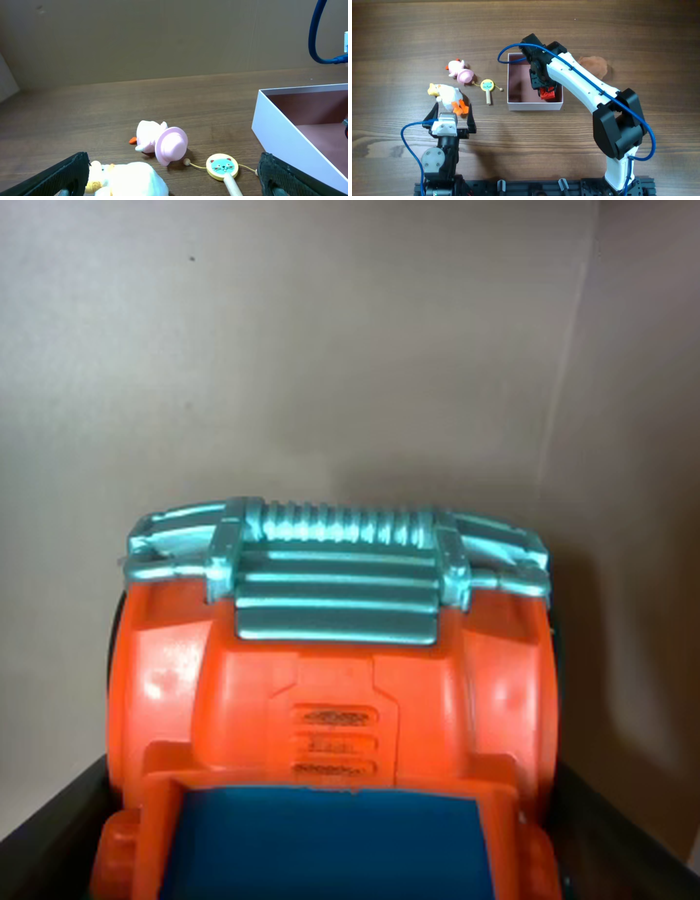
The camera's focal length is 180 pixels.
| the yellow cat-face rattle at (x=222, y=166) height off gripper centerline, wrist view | Down: 15 cm. |
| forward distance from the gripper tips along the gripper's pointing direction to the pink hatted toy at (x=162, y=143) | 15 cm. |
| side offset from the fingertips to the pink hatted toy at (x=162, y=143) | Left: 2 cm. |
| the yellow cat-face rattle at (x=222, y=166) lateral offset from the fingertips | Right: 8 cm. |
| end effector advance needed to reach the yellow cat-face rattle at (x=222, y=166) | 13 cm. |
